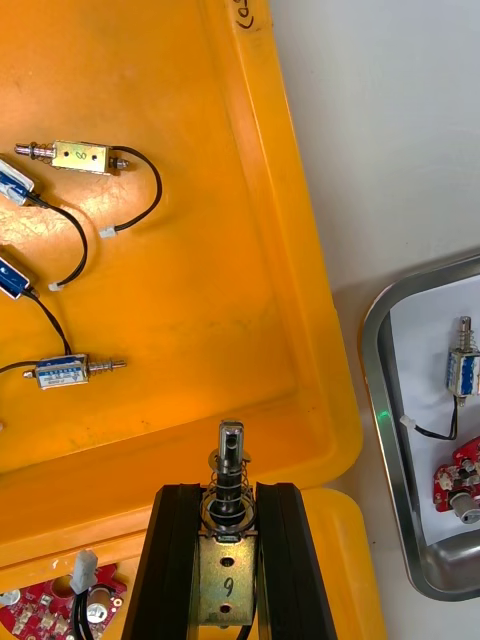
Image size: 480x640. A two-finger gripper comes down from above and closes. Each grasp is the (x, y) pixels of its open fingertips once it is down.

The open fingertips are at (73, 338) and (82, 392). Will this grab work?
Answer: Yes

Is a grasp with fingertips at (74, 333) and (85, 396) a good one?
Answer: Yes

